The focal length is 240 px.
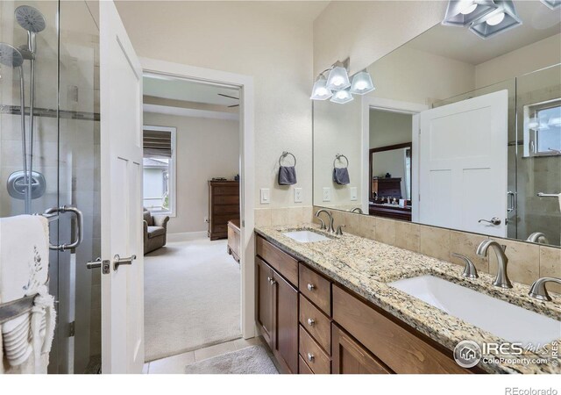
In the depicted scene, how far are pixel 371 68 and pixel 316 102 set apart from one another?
2.01 feet

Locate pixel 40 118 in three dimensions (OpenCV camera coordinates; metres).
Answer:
(-1.29, -0.42, 1.29)

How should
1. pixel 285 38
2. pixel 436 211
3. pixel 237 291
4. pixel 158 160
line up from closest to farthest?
pixel 436 211
pixel 285 38
pixel 237 291
pixel 158 160

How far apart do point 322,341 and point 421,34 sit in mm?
1710

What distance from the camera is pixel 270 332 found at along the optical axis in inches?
67.2

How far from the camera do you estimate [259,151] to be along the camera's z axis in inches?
80.4

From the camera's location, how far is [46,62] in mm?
1327

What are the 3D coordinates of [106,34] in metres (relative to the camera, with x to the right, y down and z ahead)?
(-0.74, -0.69, 1.02)

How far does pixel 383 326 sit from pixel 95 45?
2.27 meters

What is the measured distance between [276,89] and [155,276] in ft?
9.37

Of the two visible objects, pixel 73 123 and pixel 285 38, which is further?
pixel 285 38

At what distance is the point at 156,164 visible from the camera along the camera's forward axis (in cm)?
546

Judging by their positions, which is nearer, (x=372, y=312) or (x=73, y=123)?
(x=372, y=312)

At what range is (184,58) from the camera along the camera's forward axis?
183 cm

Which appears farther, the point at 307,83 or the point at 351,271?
the point at 307,83

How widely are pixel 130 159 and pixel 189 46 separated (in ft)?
3.59

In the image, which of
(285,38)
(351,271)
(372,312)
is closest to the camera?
(372,312)

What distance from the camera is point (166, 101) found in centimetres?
472

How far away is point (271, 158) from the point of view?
2086 millimetres

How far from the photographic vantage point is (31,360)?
2.31 ft

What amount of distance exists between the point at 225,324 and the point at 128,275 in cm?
117

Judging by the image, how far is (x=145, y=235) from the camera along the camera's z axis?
155 inches

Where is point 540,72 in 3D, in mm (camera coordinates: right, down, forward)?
(988, -475, 909)
